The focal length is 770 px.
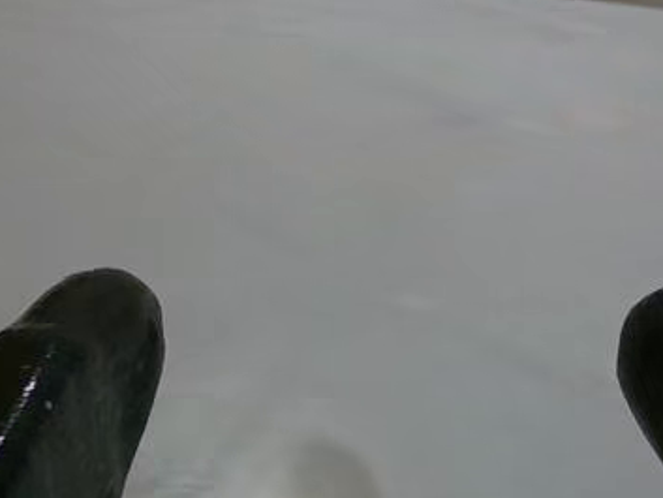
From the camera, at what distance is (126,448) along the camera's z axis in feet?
0.298

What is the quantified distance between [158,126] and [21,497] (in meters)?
0.304

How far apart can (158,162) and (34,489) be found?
0.855 ft

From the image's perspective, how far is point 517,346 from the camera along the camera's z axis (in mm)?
234

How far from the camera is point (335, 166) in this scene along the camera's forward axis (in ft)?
1.116

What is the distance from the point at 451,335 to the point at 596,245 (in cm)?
10.4

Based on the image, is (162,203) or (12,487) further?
(162,203)

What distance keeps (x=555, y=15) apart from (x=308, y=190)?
52.9 cm

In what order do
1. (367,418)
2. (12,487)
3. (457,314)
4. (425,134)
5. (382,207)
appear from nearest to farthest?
(12,487) < (367,418) < (457,314) < (382,207) < (425,134)

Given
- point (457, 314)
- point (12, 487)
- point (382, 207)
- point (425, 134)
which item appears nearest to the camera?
point (12, 487)

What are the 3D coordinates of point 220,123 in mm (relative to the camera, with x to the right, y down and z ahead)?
(-52, -60, 366)

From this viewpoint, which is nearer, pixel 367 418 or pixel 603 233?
pixel 367 418

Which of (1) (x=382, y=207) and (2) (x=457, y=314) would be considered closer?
(2) (x=457, y=314)

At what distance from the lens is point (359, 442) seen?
188 mm

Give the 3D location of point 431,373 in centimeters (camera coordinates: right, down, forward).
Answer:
(2.8, 3.5, 21.6)

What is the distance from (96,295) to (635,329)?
68 millimetres

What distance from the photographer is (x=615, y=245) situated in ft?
1.012

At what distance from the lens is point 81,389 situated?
0.243 feet

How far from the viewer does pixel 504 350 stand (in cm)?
23.1

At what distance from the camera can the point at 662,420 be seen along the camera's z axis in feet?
0.307

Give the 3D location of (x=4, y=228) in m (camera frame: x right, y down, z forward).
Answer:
(-0.107, -0.007, 0.253)

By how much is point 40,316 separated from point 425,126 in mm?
340

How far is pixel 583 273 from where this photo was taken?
0.926 ft
